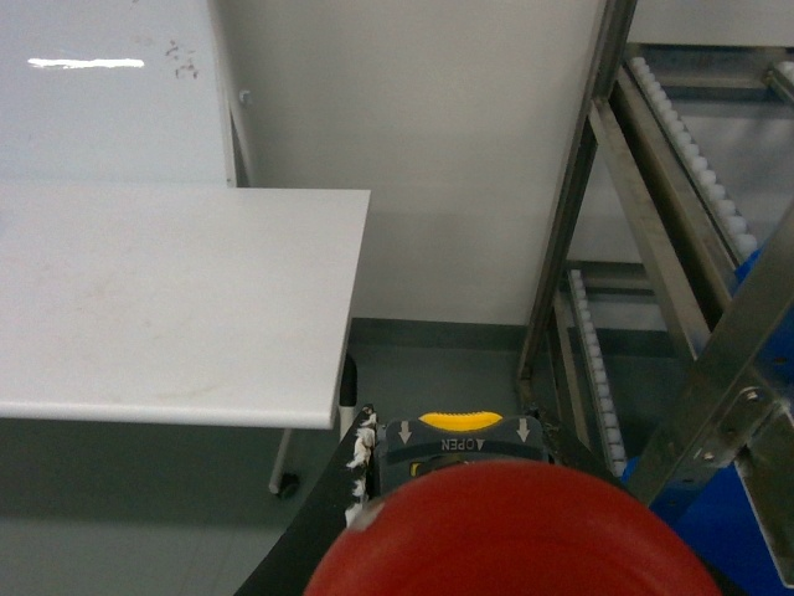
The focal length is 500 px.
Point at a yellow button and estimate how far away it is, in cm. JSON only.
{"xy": [475, 421], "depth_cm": 9.6}
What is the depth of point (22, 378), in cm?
55.6
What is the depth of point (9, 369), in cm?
56.5
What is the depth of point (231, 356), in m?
0.582
